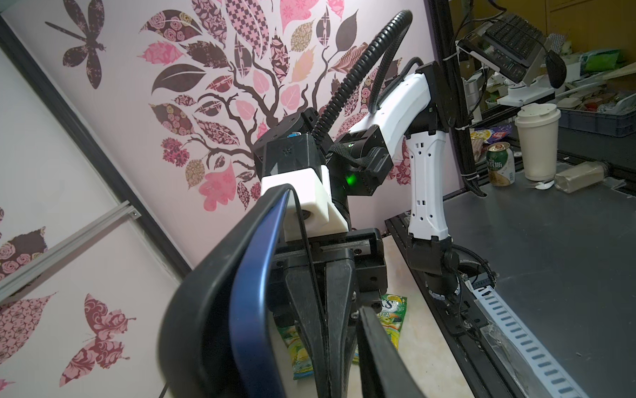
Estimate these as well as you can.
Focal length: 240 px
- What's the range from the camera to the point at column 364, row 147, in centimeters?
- 28.1 cm
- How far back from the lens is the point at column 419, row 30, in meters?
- 0.607 m
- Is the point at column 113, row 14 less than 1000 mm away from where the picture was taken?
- yes
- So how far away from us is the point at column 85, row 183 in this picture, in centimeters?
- 68.1 cm
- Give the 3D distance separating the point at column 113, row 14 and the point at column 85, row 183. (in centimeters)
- 43.3 cm
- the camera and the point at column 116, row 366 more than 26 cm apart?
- yes
